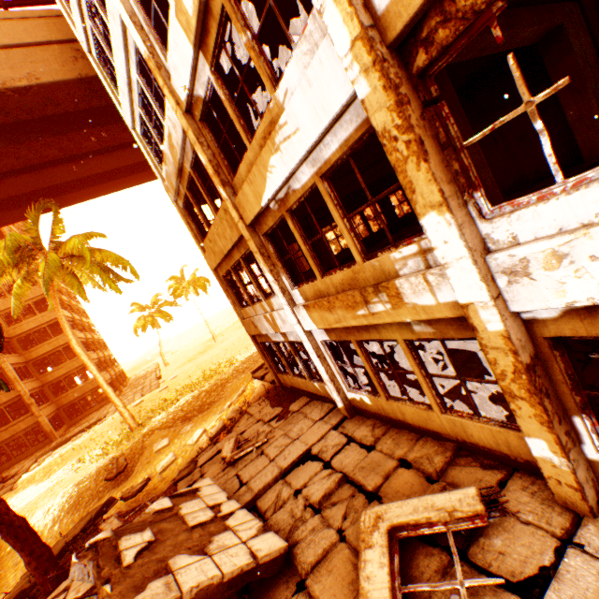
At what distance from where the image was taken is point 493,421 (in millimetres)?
4473

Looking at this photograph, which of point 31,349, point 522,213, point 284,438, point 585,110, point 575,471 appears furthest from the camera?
point 31,349

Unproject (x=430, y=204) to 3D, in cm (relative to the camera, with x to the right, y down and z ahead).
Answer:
(140, -101, 320)

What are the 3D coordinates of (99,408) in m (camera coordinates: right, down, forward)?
(-23.14, 12.63, 34.69)

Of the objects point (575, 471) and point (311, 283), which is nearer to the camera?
point (575, 471)

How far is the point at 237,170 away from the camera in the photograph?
689 cm

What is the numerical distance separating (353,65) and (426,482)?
19.9 ft

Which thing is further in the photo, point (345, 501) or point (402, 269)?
point (345, 501)

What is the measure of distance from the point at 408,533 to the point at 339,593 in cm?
126

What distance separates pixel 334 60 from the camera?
136 inches

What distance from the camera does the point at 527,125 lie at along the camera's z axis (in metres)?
6.62

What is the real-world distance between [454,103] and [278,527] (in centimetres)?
729

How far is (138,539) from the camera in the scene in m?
5.23

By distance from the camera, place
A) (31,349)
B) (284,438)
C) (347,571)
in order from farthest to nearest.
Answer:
(31,349), (284,438), (347,571)

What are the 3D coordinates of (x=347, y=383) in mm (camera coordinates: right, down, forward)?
(1253, 2177, 7785)

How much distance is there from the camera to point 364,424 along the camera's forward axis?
287 inches

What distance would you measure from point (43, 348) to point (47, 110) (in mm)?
28782

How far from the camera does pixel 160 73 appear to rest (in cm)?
701

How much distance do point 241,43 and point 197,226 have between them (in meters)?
6.41

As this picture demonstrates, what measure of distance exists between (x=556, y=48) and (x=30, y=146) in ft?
70.9

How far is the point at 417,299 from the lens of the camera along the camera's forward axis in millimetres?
4207

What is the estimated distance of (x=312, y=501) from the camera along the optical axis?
19.4ft

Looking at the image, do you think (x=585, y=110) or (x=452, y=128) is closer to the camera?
(x=452, y=128)
